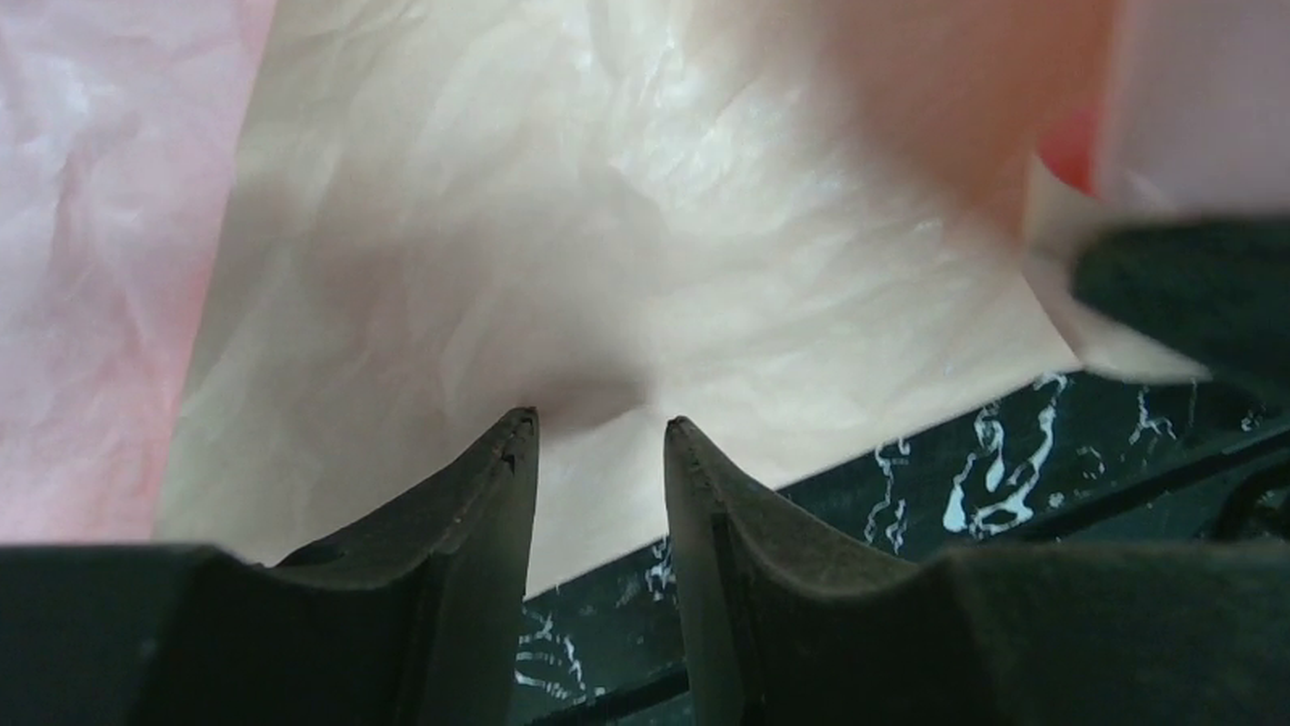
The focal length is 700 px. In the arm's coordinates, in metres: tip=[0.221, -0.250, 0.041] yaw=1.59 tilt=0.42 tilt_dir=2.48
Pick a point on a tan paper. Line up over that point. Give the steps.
Tan paper: pixel (628, 194)
Going straight down, the gripper lands at: (587, 407)
Gap right in the picture ≈ 0.008 m
Gap up in the picture ≈ 0.049 m
Picture right, in the arm's axes = (cos(yaw), sin(yaw)) = (cos(1.59), sin(1.59)) = (-0.019, 1.000)
Picture up, in the arm's axes = (-sin(yaw), cos(yaw)) = (-1.000, -0.019)
Move = gap right × picture right + gap up × picture up = 0.008 × (-0.019, 1.000) + 0.049 × (-1.000, -0.019) = (-0.049, 0.007) m
New position = tip + move = (0.221, -0.250) + (-0.049, 0.007) = (0.172, -0.243) m
Distance to move = √((-0.049)² + 0.007²) = 0.049 m
Lined up before moving (within 0.02 m)? 0.049 ≥ 0.02, so no
